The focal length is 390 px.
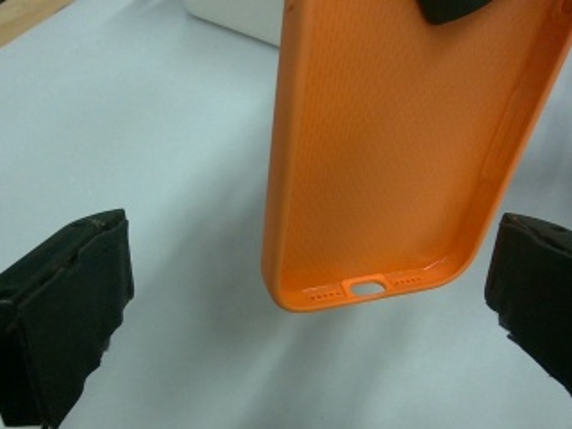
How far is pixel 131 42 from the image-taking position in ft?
1.036

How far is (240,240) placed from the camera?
0.222 meters

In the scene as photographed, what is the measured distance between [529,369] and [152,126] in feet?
0.860

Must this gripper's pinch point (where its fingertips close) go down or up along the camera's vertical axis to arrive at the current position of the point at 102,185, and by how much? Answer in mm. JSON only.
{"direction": "up", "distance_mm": 25}

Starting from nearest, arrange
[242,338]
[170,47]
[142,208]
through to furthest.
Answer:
[242,338], [142,208], [170,47]

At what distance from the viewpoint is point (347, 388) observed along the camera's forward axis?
0.183 metres

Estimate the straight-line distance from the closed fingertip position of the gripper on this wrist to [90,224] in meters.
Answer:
0.058

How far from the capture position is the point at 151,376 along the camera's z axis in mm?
184

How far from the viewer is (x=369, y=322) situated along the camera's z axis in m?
0.199

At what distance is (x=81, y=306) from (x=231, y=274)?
142 millimetres

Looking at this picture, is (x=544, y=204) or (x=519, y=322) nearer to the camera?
(x=519, y=322)

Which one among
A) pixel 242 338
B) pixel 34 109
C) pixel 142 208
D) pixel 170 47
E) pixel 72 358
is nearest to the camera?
pixel 72 358

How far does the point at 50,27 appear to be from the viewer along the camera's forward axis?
326 millimetres

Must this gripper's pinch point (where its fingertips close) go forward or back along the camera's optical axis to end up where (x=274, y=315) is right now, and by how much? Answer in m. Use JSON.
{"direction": "forward", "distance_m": 0.087}

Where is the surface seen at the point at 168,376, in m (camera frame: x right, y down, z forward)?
(-0.057, 0.078, 0.184)

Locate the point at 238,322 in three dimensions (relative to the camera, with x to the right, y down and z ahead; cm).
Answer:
(-2.4, 5.5, 19.8)

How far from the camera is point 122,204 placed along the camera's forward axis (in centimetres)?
23.4

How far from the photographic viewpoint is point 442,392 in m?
0.183

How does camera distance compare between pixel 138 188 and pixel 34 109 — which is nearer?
pixel 138 188

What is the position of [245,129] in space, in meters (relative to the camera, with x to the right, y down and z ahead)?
(-0.028, -0.058, 0.266)

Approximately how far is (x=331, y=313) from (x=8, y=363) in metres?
0.161

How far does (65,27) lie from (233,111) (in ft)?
0.605

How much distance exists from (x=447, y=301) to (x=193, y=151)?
0.177 m

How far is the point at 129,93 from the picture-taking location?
283 mm

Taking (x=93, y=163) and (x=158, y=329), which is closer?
(x=158, y=329)

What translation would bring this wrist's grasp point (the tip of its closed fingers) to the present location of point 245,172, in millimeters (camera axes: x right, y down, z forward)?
(-32, -33, 134)
